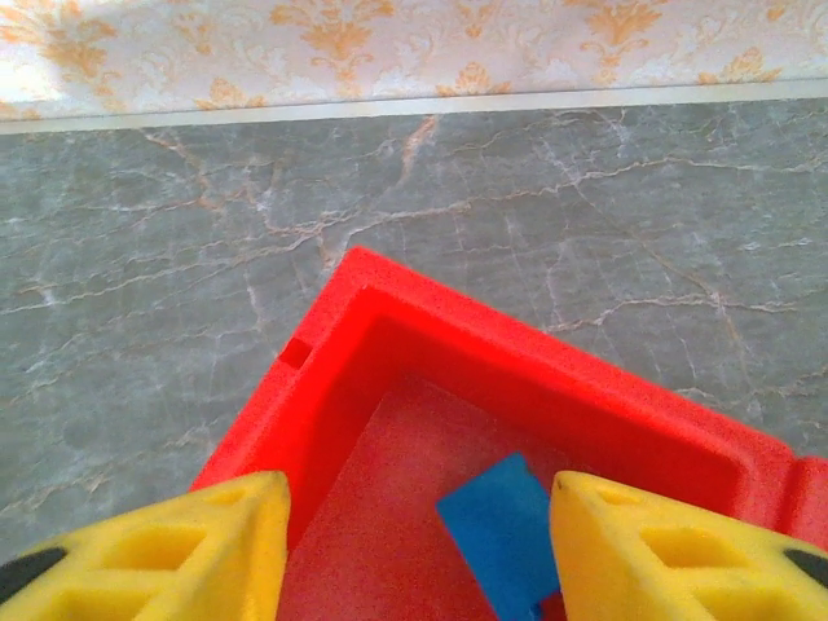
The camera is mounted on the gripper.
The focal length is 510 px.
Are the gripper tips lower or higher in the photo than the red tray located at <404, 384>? lower
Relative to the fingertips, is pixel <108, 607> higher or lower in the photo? lower
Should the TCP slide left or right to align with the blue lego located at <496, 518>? right
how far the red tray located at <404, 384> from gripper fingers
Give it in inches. 4.3
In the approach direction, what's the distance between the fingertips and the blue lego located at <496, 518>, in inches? 1.6
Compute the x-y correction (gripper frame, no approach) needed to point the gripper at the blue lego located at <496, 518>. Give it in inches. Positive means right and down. [0.9, 2.0]
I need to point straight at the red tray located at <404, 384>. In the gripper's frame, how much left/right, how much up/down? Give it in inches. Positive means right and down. [-0.3, 1.8]
